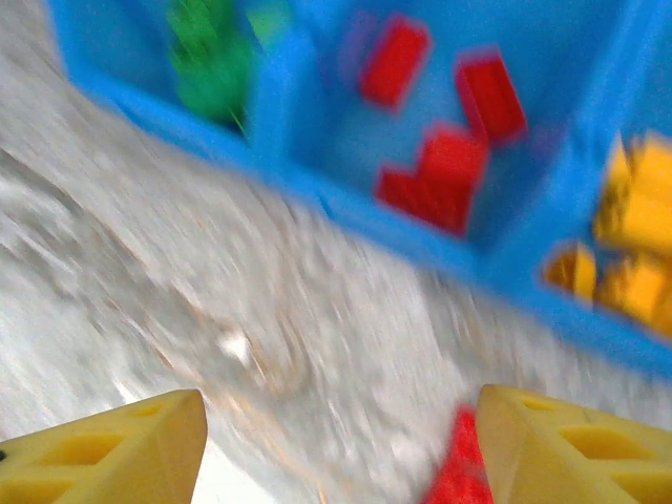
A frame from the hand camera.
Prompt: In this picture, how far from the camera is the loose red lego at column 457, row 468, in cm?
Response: 26 cm.

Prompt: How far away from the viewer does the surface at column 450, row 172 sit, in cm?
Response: 27 cm.

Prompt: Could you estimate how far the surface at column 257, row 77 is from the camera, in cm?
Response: 21 cm.

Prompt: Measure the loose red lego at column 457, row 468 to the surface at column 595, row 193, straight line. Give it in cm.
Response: 18 cm.

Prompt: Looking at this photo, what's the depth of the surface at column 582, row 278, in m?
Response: 0.26 m.

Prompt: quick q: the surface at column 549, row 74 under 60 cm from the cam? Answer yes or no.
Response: Yes.

